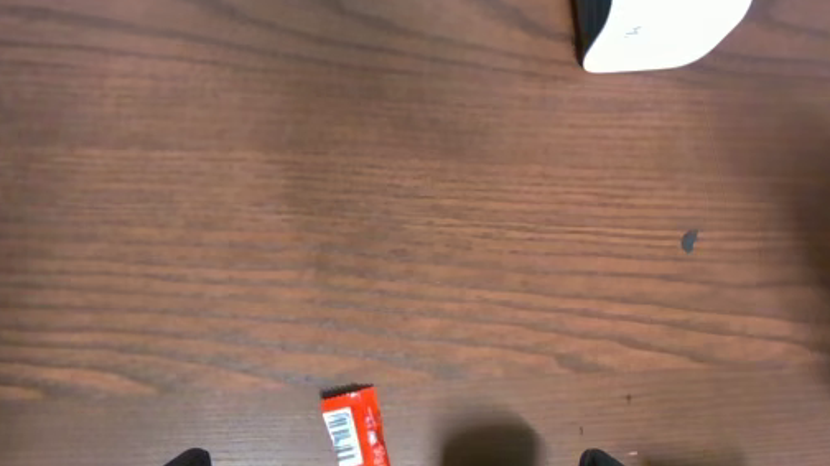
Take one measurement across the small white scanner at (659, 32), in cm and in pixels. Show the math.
Real span ≈ 8.5 cm
Opposite edges: (580, 32), (728, 32)
Span in pixels = 728 − 580 = 148 px
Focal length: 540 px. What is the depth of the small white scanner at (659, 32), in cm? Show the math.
Distance from the camera = focal length × real span ÷ span in pixels = 540 × 8.5 ÷ 148 = 31.0 cm
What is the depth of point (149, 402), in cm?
30.4
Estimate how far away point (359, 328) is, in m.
0.322
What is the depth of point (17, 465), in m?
0.293
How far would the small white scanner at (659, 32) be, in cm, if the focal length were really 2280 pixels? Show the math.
Distance from the camera = focal length × real span ÷ span in pixels = 2280 × 8.5 ÷ 148 = 130.9 cm
